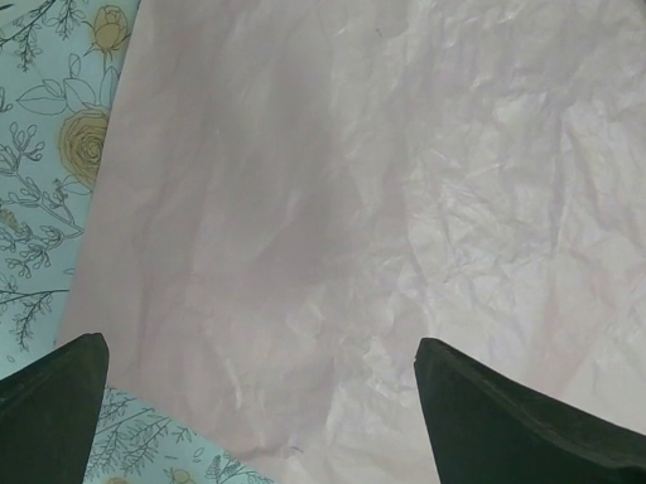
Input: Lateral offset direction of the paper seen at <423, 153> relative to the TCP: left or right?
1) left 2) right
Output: 2) right
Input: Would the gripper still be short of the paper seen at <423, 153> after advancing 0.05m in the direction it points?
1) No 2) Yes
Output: 2) Yes
